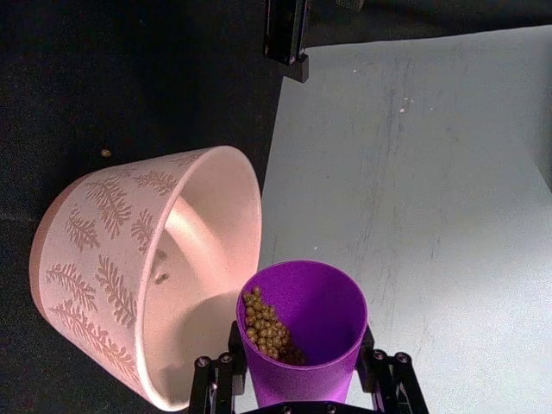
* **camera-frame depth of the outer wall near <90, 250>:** 13.6 centimeters.
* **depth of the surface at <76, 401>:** 20.4 centimeters.
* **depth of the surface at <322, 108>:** 77.8 centimeters.
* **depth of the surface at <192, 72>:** 27.1 centimeters.
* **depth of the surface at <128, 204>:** 13.7 centimeters.
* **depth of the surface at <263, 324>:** 15.8 centimeters.
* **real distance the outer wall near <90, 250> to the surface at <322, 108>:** 71.0 centimeters.
